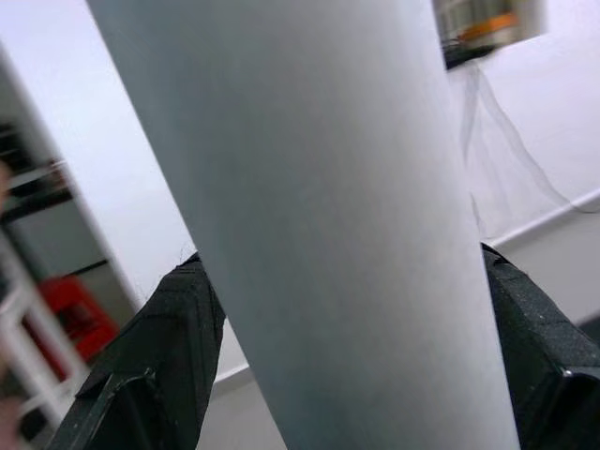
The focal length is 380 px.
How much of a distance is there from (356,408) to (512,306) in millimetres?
36

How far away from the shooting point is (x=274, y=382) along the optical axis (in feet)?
0.199

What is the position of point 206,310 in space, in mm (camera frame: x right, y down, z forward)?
(-20, 19, 79)

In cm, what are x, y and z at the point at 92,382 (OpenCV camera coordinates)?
(-3.4, 2.6, 6.0)

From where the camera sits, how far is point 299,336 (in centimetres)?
5.5

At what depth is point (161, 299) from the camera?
0.074 m

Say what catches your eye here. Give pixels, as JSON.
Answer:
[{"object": "leg", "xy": [309, 216]}]

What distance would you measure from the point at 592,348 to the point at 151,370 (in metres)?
0.071

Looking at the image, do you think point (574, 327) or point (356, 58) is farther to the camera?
point (574, 327)

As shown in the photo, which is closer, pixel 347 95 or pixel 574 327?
pixel 347 95

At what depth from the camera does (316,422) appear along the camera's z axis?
0.199 feet

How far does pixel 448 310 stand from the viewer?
54mm

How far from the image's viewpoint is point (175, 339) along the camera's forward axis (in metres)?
0.065

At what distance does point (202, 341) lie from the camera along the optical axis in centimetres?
7.5

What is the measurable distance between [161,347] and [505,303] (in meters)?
0.063

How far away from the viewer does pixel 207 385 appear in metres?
0.076
